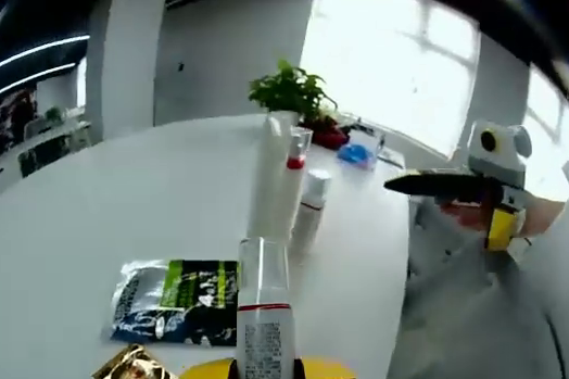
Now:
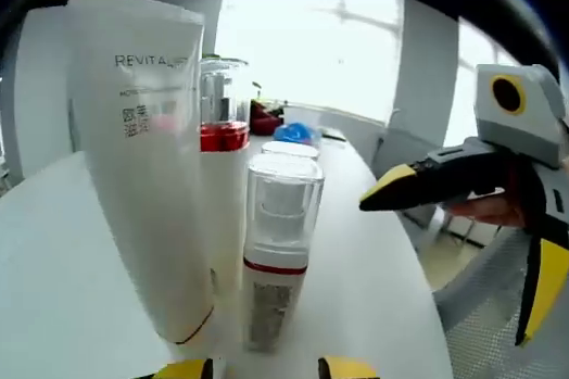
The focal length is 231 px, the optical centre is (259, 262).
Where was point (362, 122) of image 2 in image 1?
[425, 151]
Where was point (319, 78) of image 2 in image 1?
[394, 102]
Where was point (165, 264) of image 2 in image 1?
[262, 204]
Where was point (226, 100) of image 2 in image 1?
[296, 147]
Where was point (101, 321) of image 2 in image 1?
[204, 235]
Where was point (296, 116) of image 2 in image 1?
[359, 139]
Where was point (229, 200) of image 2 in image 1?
[290, 189]
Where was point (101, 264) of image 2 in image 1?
[205, 209]
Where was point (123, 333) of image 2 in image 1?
[217, 243]
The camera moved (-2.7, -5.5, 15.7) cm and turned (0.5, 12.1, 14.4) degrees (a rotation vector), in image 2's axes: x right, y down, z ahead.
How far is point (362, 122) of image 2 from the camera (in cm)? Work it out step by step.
Same point in image 1: (425, 151)
Lens distortion: too large to triangulate
Estimated depth ≈ 168.1 cm
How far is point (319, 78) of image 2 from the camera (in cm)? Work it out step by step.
Same point in image 1: (394, 102)
Lens distortion: too large to triangulate
Estimated depth ≈ 152.2 cm
